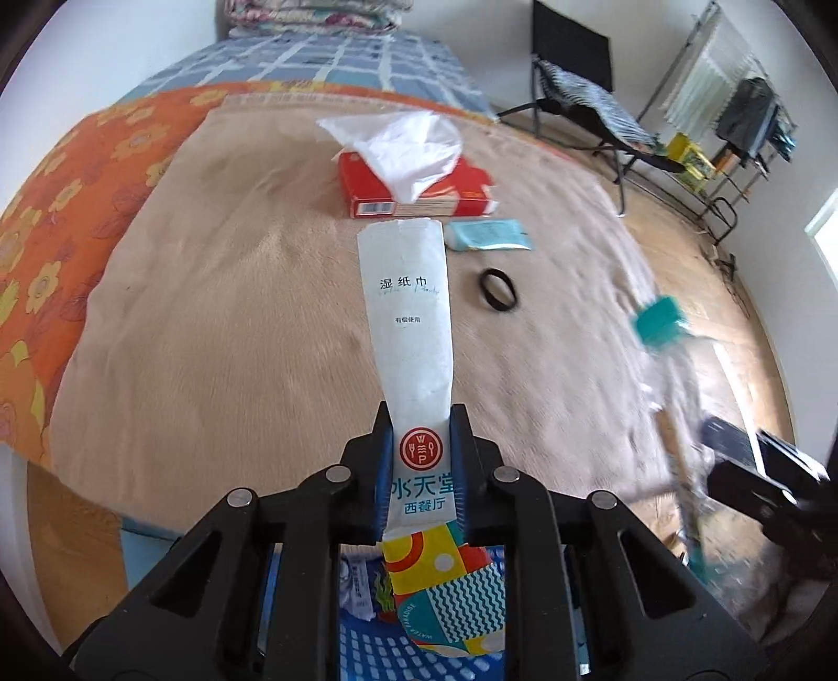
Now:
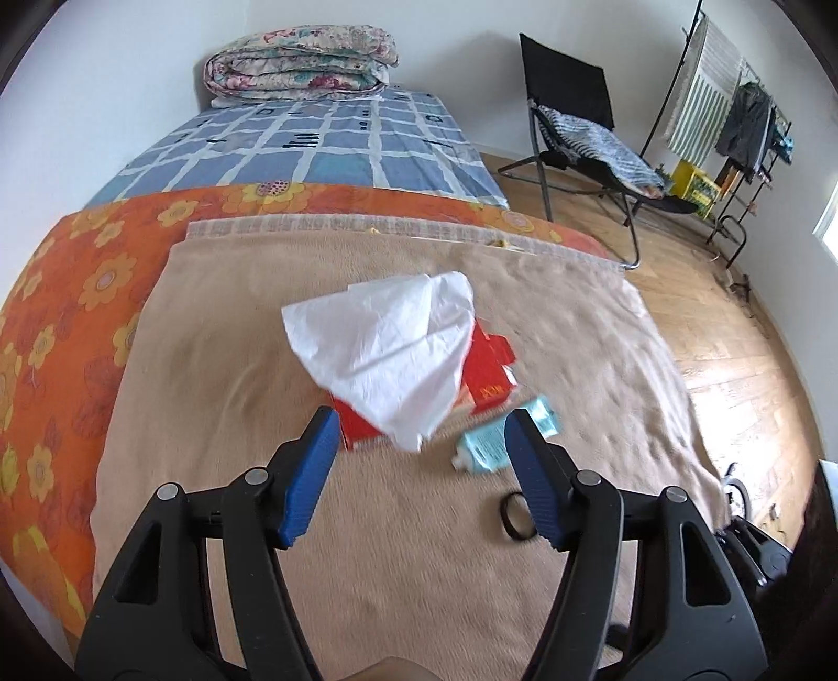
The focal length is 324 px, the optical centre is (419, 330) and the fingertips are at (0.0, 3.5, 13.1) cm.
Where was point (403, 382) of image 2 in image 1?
[404, 161]
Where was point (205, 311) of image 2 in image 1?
[239, 143]
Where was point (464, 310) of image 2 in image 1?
[453, 140]
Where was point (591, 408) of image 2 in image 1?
[561, 247]
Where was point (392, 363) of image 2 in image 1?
[398, 146]
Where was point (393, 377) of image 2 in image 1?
[398, 154]
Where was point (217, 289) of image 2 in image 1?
[250, 131]
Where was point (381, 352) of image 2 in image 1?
[391, 139]
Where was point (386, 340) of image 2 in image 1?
[395, 134]
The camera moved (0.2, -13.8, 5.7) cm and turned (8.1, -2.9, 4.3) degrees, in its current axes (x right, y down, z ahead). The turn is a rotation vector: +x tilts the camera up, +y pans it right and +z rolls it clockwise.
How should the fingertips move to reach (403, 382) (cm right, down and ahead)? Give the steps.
Same point in image 1: (404, 161)
Lens distortion: too large to triangulate
Depth ≈ 20.3 cm
Right of the camera = (x - centre x) × depth / focal length = (403 - 419) × 20.3 / 324 = -1.0 cm
Down from the camera = (y - centre y) × depth / focal length = (382 - 330) × 20.3 / 324 = 3.3 cm
Offset = (right, down, depth) - fingertips = (-1.0, 3.3, 20.3) - (0.0, 3.5, 13.1) = (-1.0, -0.2, 7.2) cm
Is that point where the fingertips would close? no
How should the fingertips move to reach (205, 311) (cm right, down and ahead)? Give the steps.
Same point in image 1: (239, 143)
Lens distortion: too large to triangulate
Depth ≈ 25.9 cm
Right of the camera ≈ -20.5 cm
Down from the camera ≈ -1.8 cm
Offset = (right, down, depth) - fingertips = (-20.5, -1.8, 25.9) - (0.0, 3.5, 13.1) = (-20.5, -5.3, 12.8) cm
Is that point where the fingertips would close? no
